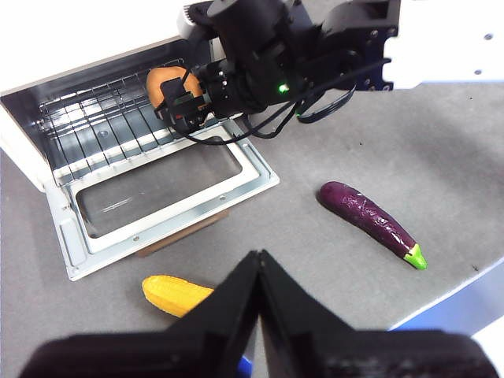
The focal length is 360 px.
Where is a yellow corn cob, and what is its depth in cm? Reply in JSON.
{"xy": [175, 295], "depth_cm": 41.9}
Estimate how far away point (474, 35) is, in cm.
25.0
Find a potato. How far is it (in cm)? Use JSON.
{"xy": [154, 79], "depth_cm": 46.7}
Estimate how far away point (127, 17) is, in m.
0.427
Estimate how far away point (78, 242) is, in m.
0.443
